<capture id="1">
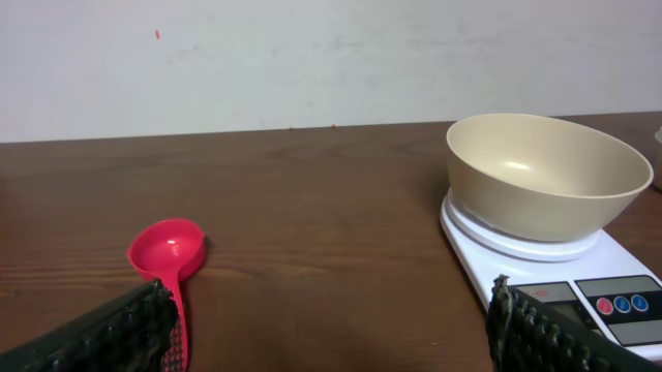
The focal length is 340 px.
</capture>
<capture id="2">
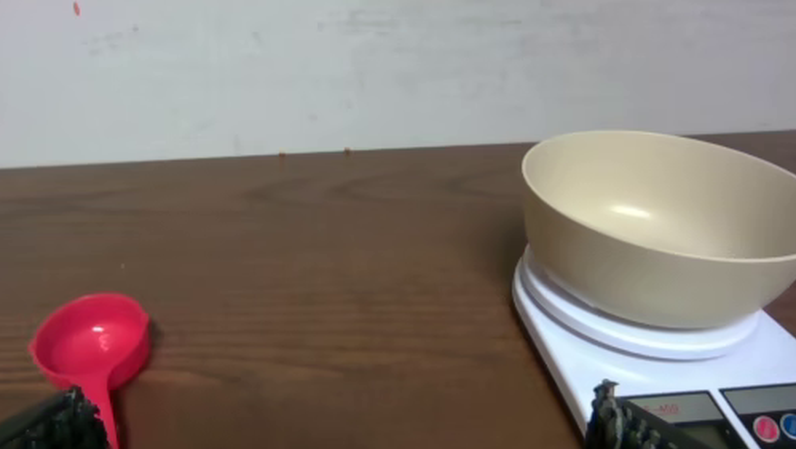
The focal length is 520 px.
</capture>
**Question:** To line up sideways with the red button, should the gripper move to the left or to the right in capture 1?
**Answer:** right

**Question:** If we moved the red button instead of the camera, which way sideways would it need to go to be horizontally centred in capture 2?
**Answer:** left

